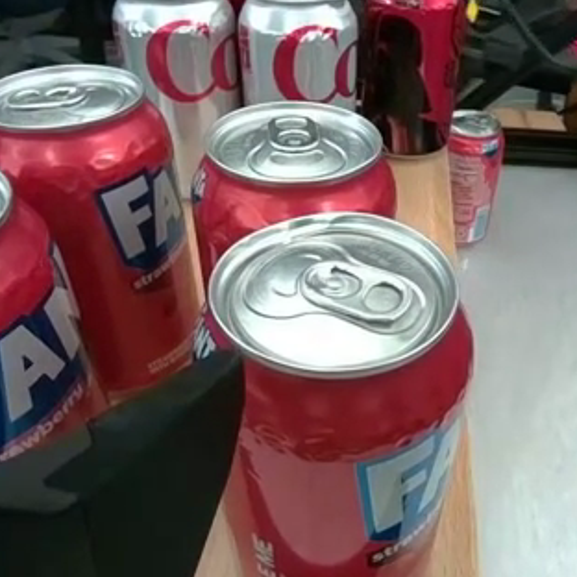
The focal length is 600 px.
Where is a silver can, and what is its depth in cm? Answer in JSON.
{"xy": [300, 30], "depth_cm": 30.5}
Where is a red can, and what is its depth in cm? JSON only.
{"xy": [71, 134], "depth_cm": 18.7}
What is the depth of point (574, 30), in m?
0.686
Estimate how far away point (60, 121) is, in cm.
18.7
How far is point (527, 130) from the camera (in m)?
0.791
